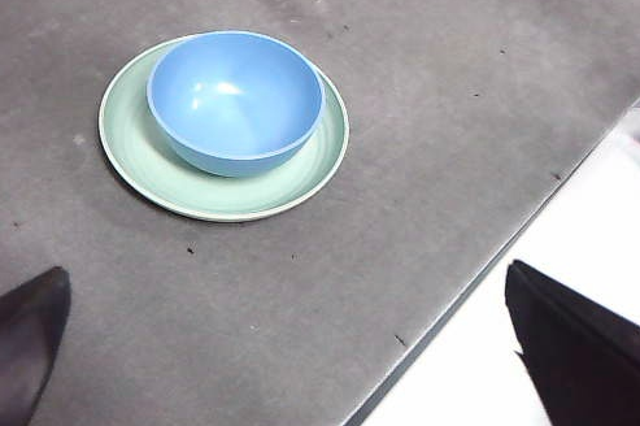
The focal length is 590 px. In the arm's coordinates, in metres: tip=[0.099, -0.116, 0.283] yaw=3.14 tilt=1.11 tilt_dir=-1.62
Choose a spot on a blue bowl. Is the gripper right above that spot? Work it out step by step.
Blue bowl: at (235, 98)
Spot straight below the gripper: below the image
Offset right in the image ≈ -0.026 m
Offset up in the image ≈ 0.314 m
Image right, in the arm's axes = (cos(yaw), sin(yaw)) = (cos(3.14), sin(3.14)) = (-1.000, 0.002)
Image up, in the arm's axes = (-sin(yaw), cos(yaw)) = (-0.002, -1.000)
Move = offset right * image right + offset up * image up = -0.026 * (-1.000, 0.002) + 0.314 * (-0.002, -1.000) = (0.025, -0.314) m
New position = tip + move = (0.099, -0.116) + (0.025, -0.314) = (0.124, -0.430) m
Distance to move = sqrt(0.025^2 + (-0.314)^2) = 0.315 m
Lined up (within 0.02 m)? 0.315 >= 0.02, so no
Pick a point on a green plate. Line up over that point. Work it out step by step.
Green plate: at (138, 150)
Spot straight below the gripper: below the image
Offset right in the image ≈ -0.098 m
Offset up in the image ≈ 0.251 m
Image right, in the arm's axes = (cos(yaw), sin(yaw)) = (cos(3.14), sin(3.14)) = (-1.000, 0.002)
Image up, in the arm's axes = (-sin(yaw), cos(yaw)) = (-0.002, -1.000)
Move = offset right * image right + offset up * image up = -0.098 * (-1.000, 0.002) + 0.251 * (-0.002, -1.000) = (0.097, -0.251) m
New position = tip + move = (0.099, -0.116) + (0.097, -0.251) = (0.196, -0.367) m
Distance to move = sqrt(0.097^2 + (-0.251)^2) = 0.269 m
Lined up before moving (within 0.02 m)? 0.269 >= 0.02, so no
